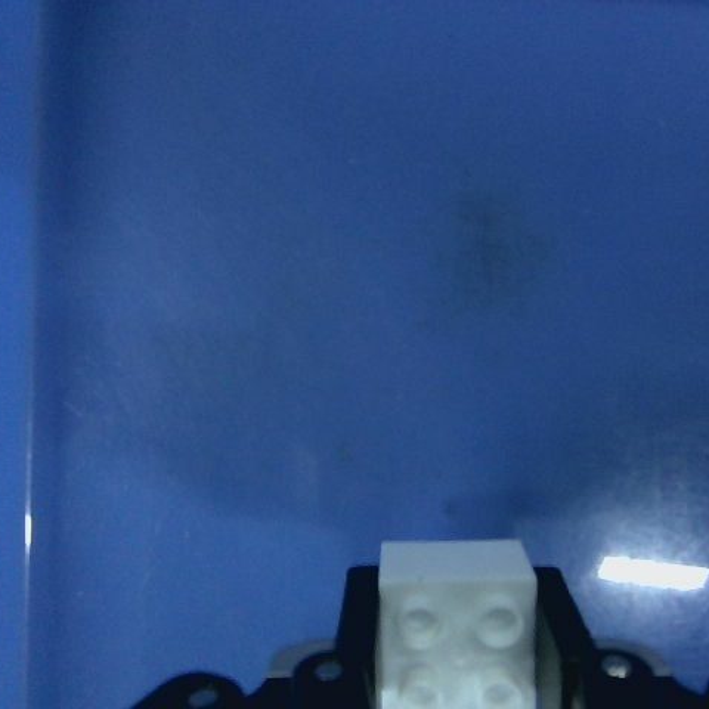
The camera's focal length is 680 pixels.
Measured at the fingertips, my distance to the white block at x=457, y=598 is 2.5 centimeters.
